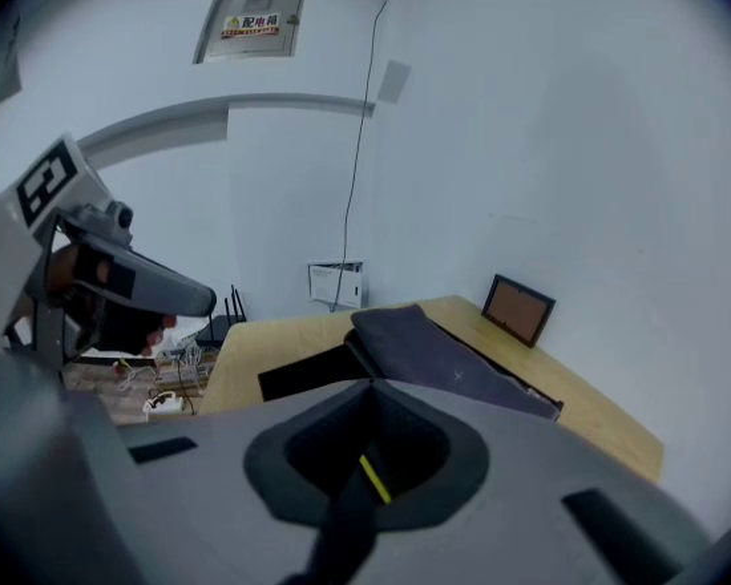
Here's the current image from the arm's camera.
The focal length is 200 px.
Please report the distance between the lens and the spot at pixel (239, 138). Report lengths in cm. 64.8
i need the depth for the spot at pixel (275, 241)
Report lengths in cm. 88.2
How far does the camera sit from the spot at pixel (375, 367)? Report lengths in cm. 22.8
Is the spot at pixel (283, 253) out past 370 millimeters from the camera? Yes
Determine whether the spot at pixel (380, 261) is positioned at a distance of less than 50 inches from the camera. Yes
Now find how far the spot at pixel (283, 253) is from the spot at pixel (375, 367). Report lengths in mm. 844
